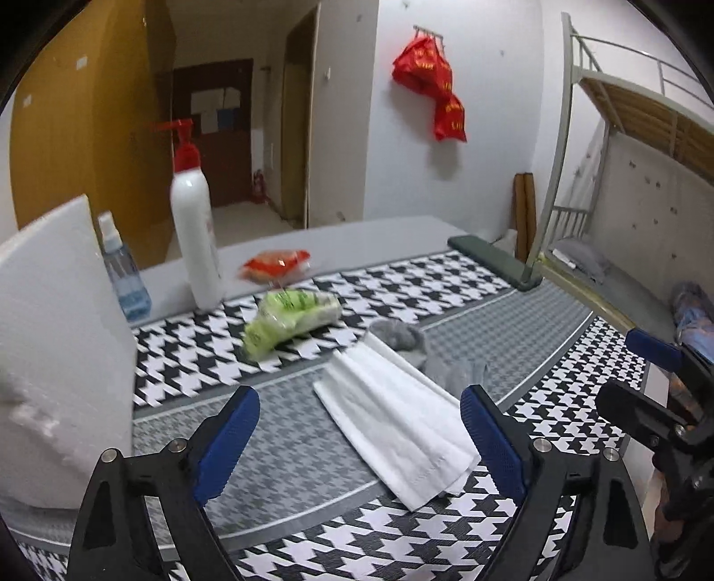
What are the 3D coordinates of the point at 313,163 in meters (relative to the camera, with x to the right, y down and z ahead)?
(-0.324, -1.040, 1.731)

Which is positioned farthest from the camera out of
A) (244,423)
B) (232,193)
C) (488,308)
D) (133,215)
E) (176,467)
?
(232,193)

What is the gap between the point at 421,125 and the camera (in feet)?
3.863

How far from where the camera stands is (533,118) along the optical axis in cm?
146.6

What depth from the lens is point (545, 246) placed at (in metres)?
1.235

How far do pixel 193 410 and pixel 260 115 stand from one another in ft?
12.523

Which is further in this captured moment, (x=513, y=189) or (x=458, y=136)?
(x=513, y=189)

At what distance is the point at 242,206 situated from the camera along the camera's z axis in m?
3.166

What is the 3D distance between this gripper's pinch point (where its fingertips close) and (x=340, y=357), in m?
0.060

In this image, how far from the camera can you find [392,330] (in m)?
0.215

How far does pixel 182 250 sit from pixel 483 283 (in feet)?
1.214

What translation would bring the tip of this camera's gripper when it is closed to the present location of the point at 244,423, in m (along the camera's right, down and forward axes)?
(-0.041, 0.006, -0.044)

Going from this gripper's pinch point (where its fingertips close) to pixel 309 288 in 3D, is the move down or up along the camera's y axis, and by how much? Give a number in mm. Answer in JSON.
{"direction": "up", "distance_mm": 60}

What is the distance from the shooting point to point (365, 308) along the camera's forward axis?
11.46 inches

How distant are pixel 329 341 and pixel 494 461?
19.1 centimetres

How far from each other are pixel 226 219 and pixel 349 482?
3.256 m

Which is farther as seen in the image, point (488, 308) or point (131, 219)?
point (131, 219)

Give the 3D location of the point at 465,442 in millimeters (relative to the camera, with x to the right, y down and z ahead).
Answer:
(66, 81, 147)

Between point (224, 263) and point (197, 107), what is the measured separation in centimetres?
357.8

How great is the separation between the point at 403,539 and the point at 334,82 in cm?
182.7

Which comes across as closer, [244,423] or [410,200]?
[244,423]

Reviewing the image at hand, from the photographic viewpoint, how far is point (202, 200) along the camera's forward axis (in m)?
0.214

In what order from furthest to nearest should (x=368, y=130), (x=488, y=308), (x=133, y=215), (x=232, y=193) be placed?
(x=232, y=193) > (x=133, y=215) > (x=368, y=130) > (x=488, y=308)

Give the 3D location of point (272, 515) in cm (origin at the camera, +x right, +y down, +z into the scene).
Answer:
(-5.1, 12.0, 12.3)

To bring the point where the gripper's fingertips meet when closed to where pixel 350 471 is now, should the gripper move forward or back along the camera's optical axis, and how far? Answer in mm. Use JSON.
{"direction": "forward", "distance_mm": 22}

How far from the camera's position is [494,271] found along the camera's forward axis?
1.235 feet

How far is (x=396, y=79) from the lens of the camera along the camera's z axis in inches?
37.39
